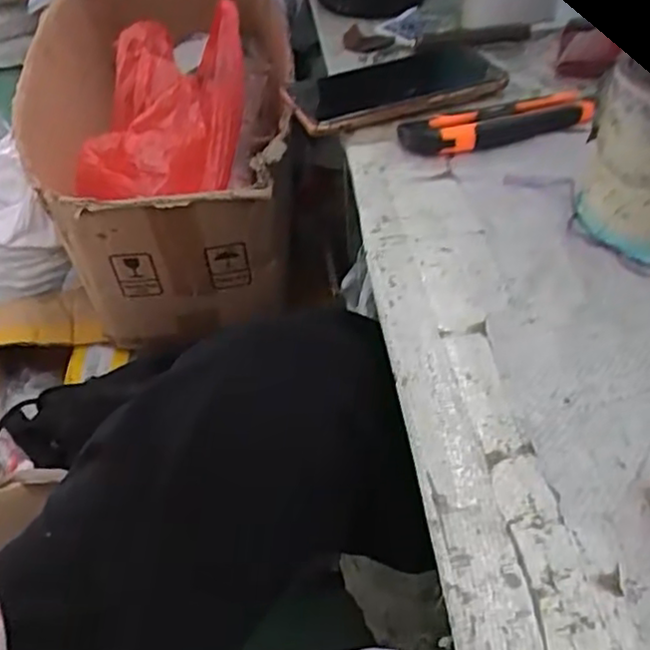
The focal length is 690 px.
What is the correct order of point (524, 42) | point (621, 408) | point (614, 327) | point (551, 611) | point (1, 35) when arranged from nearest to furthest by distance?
point (551, 611), point (621, 408), point (614, 327), point (524, 42), point (1, 35)

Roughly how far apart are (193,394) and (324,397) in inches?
2.66

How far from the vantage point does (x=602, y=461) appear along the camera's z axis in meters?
0.304

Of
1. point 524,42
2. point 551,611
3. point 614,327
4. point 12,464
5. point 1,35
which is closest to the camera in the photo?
point 551,611

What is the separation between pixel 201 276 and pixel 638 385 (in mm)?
466

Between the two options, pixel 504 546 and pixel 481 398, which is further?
pixel 481 398

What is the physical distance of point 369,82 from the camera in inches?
22.16

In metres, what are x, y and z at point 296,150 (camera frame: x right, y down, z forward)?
(-0.033, -0.201, 0.790)

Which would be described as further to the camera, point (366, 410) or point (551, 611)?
point (366, 410)

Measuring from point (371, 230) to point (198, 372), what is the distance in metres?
0.139

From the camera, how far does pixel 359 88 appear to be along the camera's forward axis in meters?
0.565

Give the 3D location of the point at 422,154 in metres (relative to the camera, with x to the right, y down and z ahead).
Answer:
(0.067, -0.118, 0.476)

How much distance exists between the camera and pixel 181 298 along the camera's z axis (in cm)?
72.3

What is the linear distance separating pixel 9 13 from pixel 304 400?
2.046 metres

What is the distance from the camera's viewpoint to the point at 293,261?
2.739ft

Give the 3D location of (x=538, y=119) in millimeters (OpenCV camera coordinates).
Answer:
(151, -146, 488)

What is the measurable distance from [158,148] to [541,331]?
464 mm

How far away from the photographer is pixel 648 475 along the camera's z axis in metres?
0.299

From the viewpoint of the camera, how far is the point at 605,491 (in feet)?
0.958

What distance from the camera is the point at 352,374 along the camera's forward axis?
0.358 meters

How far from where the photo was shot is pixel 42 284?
889mm

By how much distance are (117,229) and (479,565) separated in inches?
19.11
